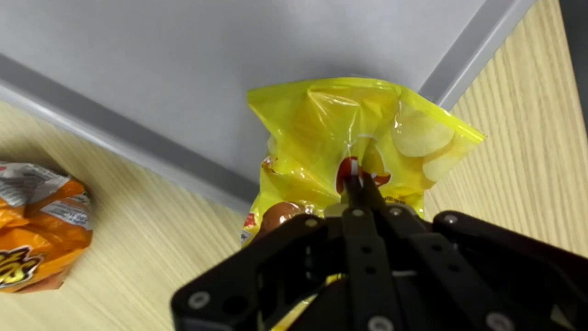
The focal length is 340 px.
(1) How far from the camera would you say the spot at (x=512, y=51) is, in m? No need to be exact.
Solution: About 0.23 m from the camera.
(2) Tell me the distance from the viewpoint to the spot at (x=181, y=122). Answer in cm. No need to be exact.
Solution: Maybe 23 cm.
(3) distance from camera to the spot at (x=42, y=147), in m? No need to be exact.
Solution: Roughly 0.23 m.
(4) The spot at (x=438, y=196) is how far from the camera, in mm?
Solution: Close to 270 mm.
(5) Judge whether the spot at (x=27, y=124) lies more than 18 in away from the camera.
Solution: no
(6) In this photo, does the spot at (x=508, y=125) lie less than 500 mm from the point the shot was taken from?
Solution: yes
